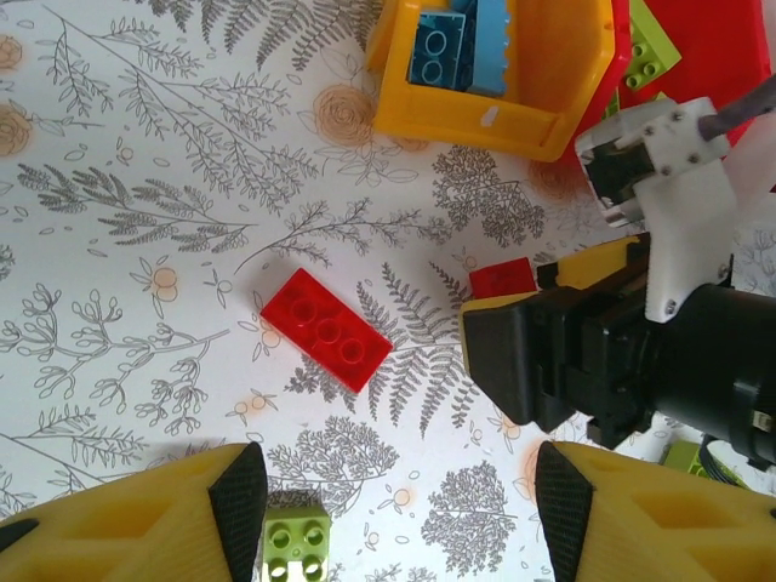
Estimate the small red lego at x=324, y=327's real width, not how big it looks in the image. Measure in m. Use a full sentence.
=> Width-wise, the small red lego at x=324, y=327 comes in at 0.032 m.
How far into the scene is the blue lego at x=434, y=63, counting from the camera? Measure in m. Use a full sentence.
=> The blue lego at x=434, y=63 lies at roughly 0.281 m from the camera.
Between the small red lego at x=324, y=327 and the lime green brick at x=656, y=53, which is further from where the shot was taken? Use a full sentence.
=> Of the two, the lime green brick at x=656, y=53 and the small red lego at x=324, y=327, the farther is the lime green brick.
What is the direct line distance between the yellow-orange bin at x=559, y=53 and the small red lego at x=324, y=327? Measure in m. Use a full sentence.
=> Measured point to point, the yellow-orange bin at x=559, y=53 and the small red lego at x=324, y=327 are 0.215 m apart.
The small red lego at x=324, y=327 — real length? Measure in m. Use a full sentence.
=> Along its longest axis, the small red lego at x=324, y=327 measures 0.063 m.
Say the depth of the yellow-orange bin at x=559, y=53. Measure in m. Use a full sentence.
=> Measured from the camera, the yellow-orange bin at x=559, y=53 is 0.282 m away.
